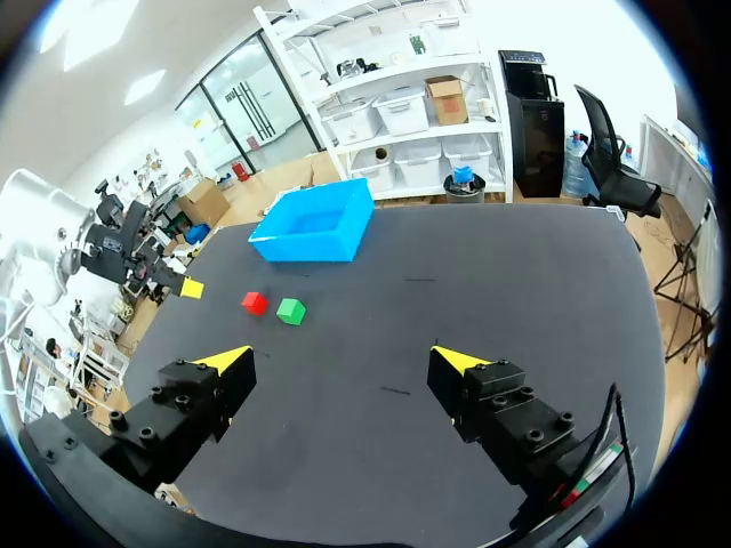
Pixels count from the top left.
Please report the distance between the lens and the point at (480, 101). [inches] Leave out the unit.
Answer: 39.9
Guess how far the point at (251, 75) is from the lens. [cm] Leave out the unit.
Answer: 253.2
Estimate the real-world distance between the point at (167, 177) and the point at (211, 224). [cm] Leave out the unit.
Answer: 187.9
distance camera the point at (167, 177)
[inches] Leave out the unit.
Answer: 129.6
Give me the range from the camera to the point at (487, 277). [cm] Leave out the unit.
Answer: 29.4
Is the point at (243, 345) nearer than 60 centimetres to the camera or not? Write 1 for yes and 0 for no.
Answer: 1
